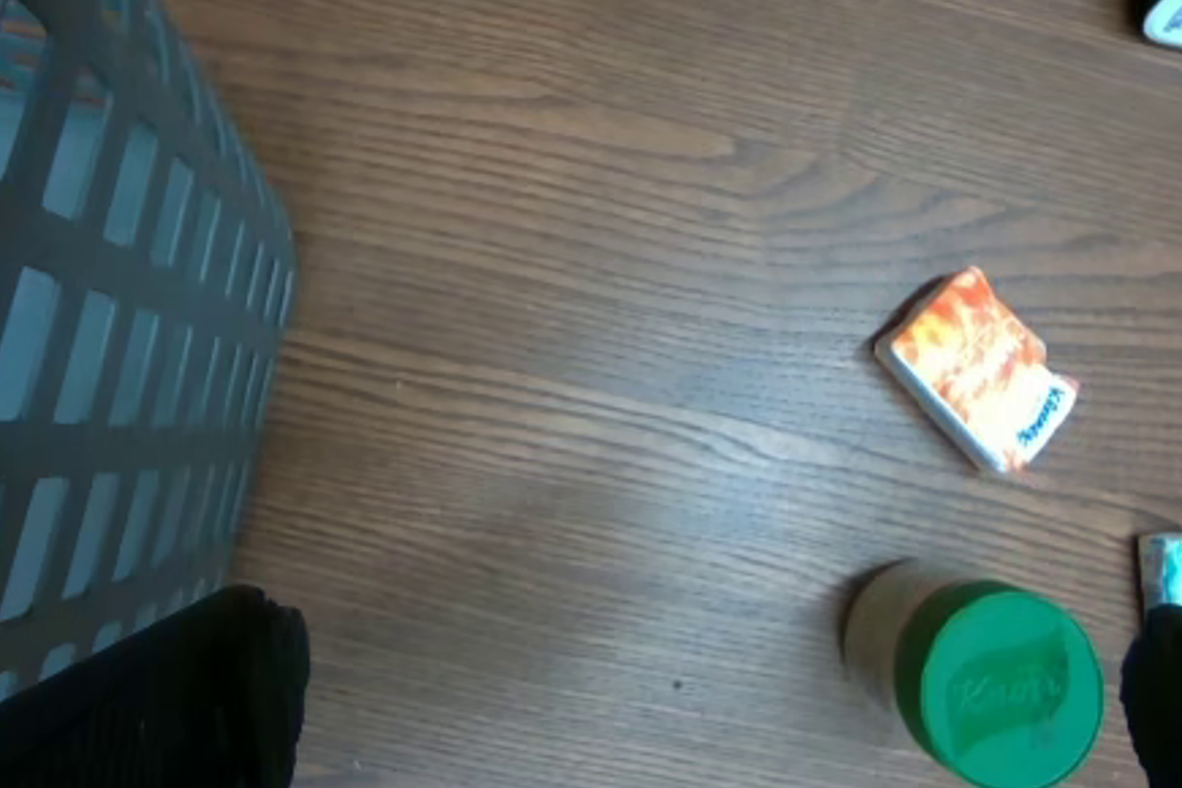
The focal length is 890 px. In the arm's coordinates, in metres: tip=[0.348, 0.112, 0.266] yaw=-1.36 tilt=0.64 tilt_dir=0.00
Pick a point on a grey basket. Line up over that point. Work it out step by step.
Grey basket: pixel (63, 259)
Going straight down, the gripper lands at: (601, 518)
Offset right in the picture ≈ -0.106 m
Offset up in the picture ≈ 0.055 m
Picture right, in the arm's axes = (cos(yaw), sin(yaw)) = (cos(-1.36), sin(-1.36)) = (0.209, -0.978)
Picture up, in the arm's axes = (-sin(yaw), cos(yaw)) = (0.978, 0.209)
Move = offset right × picture right + offset up × picture up = -0.106 × (0.209, -0.978) + 0.055 × (0.978, 0.209) = (0.032, 0.115) m
New position = tip + move = (0.348, 0.112) + (0.032, 0.115) = (0.380, 0.227) m
Distance to move = √(0.032² + 0.115²) = 0.119 m
Lined up before the move (within 0.02 m)? 0.119 ≥ 0.02, so no
